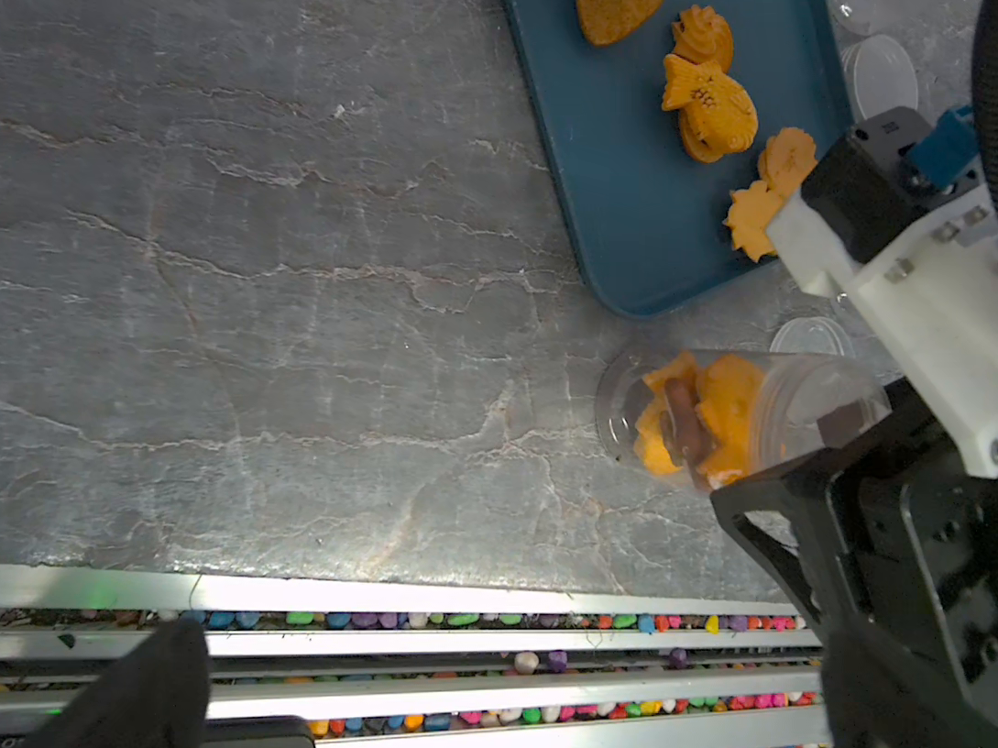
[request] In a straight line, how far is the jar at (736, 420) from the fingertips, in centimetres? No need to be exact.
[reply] ~18 cm
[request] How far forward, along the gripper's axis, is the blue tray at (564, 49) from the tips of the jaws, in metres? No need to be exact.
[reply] ~0.28 m
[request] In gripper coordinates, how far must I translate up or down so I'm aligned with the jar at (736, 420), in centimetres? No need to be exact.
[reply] down 6 cm
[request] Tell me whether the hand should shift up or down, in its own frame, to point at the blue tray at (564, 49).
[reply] up
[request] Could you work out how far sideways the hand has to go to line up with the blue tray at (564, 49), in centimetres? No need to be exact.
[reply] right 3 cm
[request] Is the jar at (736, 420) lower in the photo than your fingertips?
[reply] no
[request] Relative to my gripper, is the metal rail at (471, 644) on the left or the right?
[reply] left
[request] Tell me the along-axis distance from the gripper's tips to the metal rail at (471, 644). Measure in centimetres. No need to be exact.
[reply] ~14 cm
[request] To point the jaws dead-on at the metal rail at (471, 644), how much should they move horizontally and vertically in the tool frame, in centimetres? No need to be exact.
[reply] left 1 cm, down 18 cm
